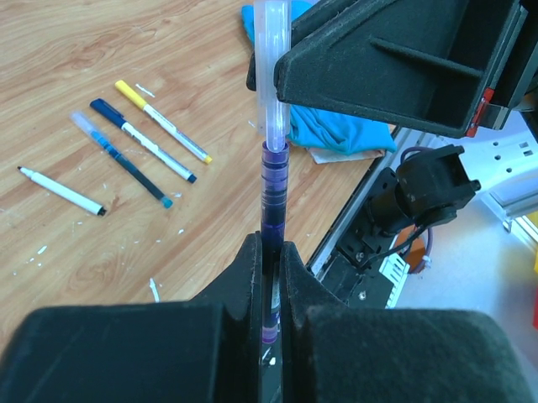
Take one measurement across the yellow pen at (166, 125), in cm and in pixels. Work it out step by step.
Actual size ≈ 14.2 cm
Edge pixels: (116, 82), (209, 162)
Apparent size = √((209 − 116)² + (162 − 82)²) = 123 px
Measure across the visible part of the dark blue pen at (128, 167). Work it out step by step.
Actual size ≈ 14.4 cm
Edge pixels: (73, 113), (168, 207)
Apparent size = √((168 − 73)² + (207 − 113)²) = 134 px
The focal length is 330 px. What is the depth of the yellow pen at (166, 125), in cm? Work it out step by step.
Distance = focal length × actual size ÷ apparent size = 330 × 14.2 ÷ 123 = 38.1 cm
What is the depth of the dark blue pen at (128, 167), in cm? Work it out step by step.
Distance = focal length × actual size ÷ apparent size = 330 × 14.4 ÷ 134 = 35.5 cm
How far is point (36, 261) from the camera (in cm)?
28.5
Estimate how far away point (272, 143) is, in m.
0.107
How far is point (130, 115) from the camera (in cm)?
38.2
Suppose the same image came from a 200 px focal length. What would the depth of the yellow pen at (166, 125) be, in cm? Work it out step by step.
Distance = focal length × actual size ÷ apparent size = 200 × 14.2 ÷ 123 = 23.1 cm
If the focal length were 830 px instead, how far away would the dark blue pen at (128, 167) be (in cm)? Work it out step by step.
Distance = focal length × actual size ÷ apparent size = 830 × 14.4 ÷ 134 = 89.2 cm
